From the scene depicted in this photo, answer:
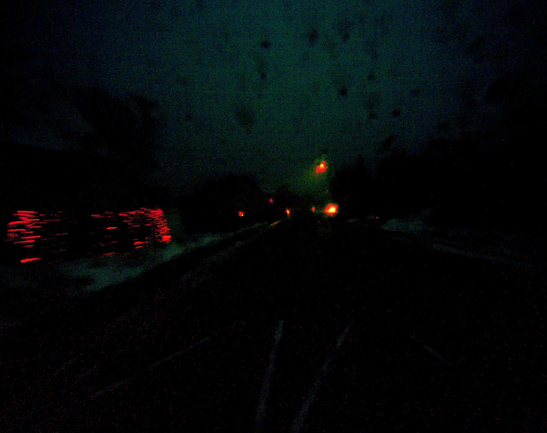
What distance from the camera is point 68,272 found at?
573cm

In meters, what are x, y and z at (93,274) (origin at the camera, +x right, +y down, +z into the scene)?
(-4.77, 1.51, 5.67)

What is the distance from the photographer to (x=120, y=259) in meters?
7.38

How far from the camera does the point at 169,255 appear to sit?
27.2ft

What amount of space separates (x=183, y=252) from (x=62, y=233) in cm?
362

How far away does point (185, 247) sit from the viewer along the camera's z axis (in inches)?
379

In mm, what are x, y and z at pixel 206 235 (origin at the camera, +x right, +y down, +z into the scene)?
(-5674, 1557, 17657)

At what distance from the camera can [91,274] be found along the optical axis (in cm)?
563

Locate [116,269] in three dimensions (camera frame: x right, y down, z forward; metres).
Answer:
(-4.66, 1.55, 6.33)

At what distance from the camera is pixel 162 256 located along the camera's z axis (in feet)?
26.2

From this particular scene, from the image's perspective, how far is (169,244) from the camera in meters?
10.4

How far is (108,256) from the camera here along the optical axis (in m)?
8.07

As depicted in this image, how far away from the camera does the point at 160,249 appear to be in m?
8.30

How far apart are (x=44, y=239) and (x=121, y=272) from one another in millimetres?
2327

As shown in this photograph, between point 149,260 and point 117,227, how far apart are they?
7.53 ft

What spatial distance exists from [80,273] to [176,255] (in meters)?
2.93

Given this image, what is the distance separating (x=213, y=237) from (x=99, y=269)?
10.7m

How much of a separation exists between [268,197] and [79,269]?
57.3 metres
